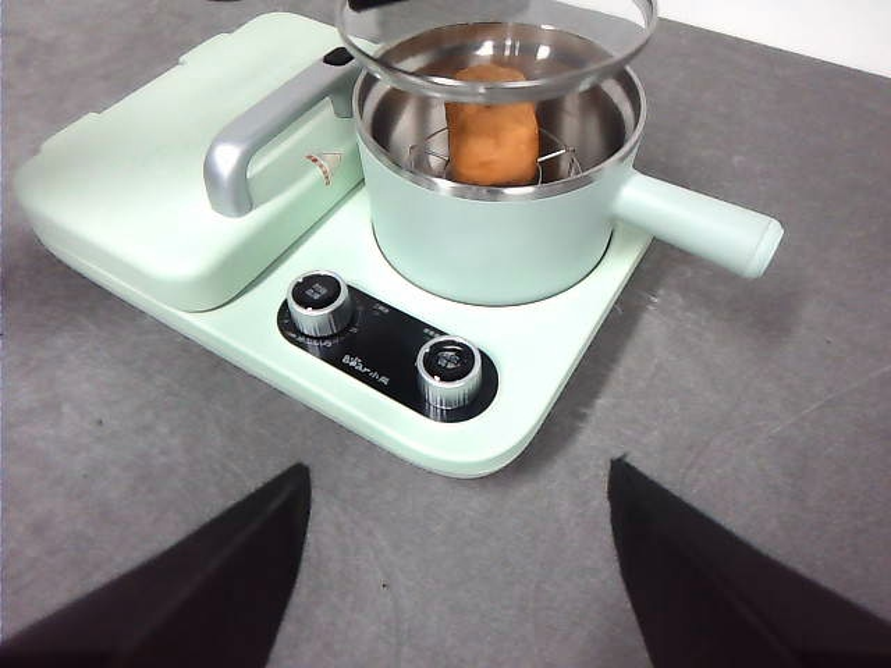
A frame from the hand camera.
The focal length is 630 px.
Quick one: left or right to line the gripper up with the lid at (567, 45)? right
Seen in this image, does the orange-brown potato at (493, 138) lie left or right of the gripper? right
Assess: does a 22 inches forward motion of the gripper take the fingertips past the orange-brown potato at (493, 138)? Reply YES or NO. YES
